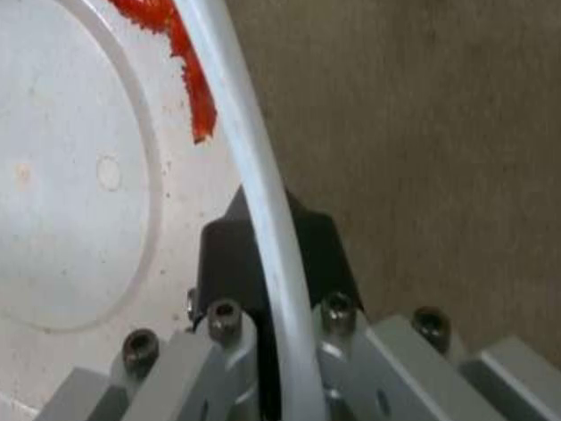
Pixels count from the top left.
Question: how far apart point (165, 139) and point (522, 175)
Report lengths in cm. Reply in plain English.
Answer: Roughly 68.1 cm.

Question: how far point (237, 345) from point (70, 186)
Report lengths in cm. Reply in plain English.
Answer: They're about 10.7 cm apart.

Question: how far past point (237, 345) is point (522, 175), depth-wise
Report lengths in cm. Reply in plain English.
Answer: by 61.0 cm

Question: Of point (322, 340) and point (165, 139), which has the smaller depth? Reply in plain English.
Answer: The nearer one is point (322, 340).

